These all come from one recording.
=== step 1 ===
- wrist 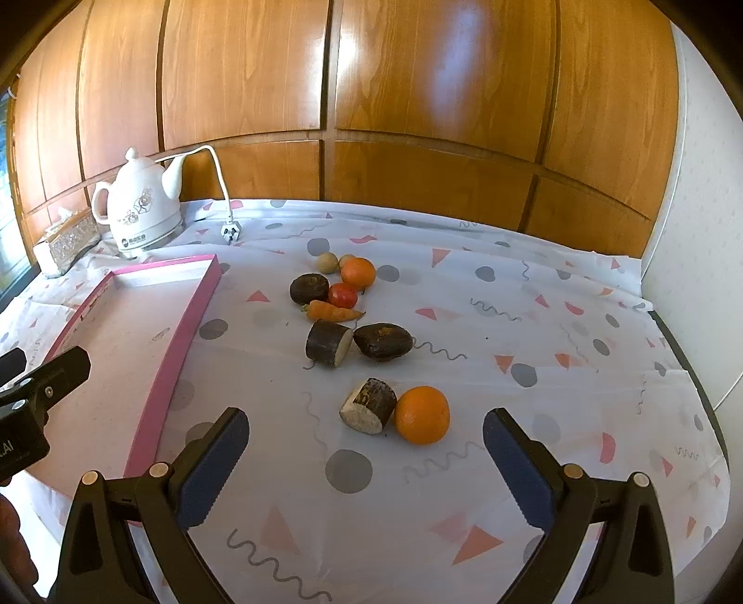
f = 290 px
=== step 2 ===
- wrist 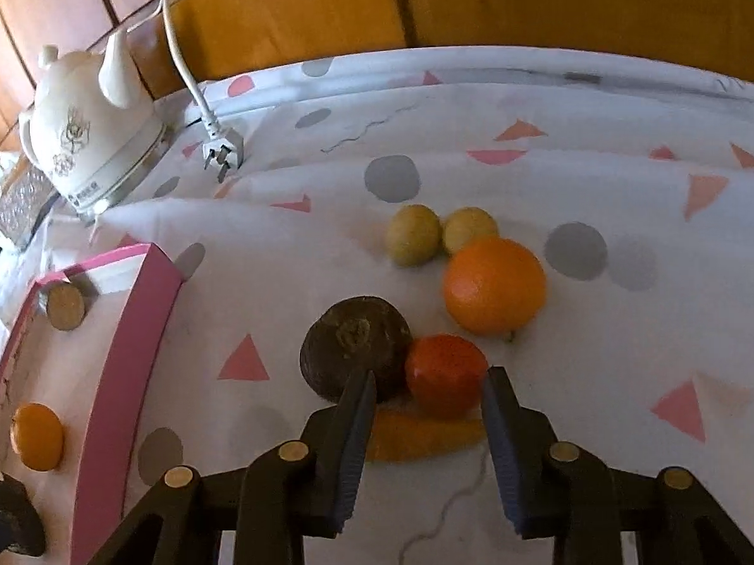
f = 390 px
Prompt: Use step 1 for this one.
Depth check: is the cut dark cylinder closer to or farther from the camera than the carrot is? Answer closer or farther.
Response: closer

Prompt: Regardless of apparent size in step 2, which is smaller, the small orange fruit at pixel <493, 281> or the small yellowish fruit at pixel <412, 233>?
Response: the small yellowish fruit

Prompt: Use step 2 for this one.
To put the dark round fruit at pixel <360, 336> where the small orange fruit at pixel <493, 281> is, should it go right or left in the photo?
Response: right

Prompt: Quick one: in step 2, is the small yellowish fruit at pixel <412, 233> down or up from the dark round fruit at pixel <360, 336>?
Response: up

